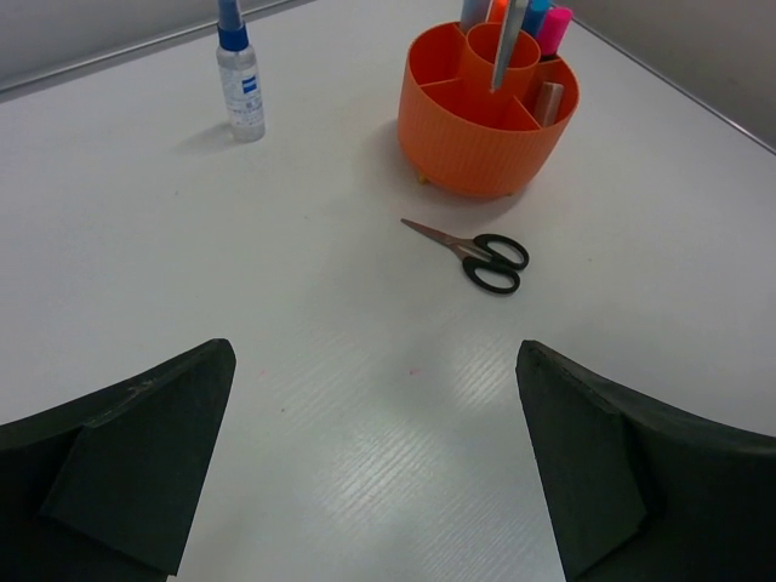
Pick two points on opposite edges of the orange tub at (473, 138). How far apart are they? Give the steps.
Physical size ≈ 13.1 cm
Edge pixels: (404, 81), (558, 137)
Apparent size = √((558 - 404)² + (137 - 81)²) = 164 px
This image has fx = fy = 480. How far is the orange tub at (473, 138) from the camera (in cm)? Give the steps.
Depth = focal length · physical size / apparent size = 480 · 13.1 / 164 = 38.3 cm
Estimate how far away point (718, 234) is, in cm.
46.7
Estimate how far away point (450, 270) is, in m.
0.40
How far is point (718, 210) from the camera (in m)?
0.48
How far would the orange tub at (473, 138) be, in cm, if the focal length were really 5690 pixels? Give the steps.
Depth = focal length · physical size / apparent size = 5690 · 13.1 / 164 = 454.5 cm
